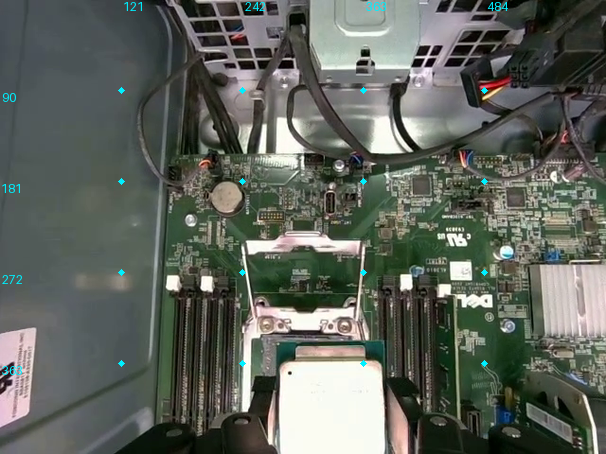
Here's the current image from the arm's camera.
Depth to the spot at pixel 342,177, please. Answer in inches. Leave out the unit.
9.4
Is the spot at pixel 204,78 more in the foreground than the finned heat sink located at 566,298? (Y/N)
N
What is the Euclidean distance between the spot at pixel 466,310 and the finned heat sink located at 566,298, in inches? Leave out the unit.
2.2
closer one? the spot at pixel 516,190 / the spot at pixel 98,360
spot at pixel 98,360
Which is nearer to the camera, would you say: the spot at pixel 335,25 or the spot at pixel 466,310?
spot at pixel 335,25
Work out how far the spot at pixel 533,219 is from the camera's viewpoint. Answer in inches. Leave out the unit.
9.0
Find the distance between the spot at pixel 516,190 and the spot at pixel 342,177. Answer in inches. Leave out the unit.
4.3
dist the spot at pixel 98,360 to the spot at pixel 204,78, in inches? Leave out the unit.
7.4
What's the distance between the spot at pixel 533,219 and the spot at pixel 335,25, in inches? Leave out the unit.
6.6
